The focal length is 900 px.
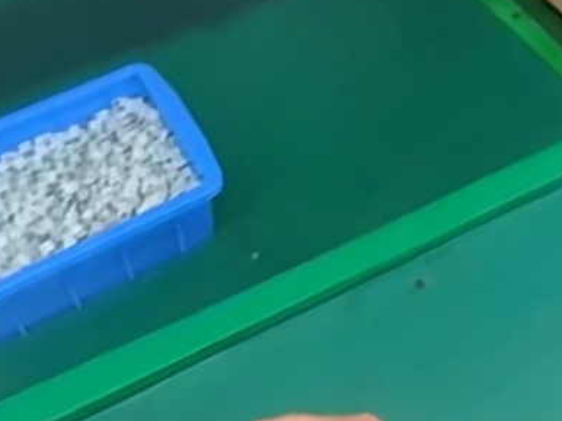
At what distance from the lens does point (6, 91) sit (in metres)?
0.57

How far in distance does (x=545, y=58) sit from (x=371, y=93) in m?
0.11

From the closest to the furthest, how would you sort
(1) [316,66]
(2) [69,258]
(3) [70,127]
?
(2) [69,258], (3) [70,127], (1) [316,66]

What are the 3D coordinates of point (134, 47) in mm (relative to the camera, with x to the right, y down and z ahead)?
(-97, -108, 584)

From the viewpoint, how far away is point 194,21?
0.59 metres

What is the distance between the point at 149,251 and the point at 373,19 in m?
0.23

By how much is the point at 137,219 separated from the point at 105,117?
7.5 centimetres

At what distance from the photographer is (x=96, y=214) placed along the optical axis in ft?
1.46

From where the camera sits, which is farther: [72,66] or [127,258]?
[72,66]

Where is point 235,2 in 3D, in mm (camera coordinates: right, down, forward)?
(-31, -139, 590)

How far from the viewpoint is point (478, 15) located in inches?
22.22

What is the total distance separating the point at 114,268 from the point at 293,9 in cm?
23.0

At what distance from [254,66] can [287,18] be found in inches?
1.59

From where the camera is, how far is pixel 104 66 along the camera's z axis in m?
0.58

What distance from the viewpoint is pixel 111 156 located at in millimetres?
470

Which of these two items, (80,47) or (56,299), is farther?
(80,47)

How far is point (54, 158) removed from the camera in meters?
0.47

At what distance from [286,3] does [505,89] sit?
0.502ft

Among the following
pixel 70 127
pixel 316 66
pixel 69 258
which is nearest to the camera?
pixel 69 258

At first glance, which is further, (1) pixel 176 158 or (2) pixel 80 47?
(2) pixel 80 47

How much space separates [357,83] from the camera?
0.56 meters

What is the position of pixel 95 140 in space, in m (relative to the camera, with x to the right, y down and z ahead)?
(-0.100, -0.038, 0.481)

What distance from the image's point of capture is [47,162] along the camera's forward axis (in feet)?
1.54
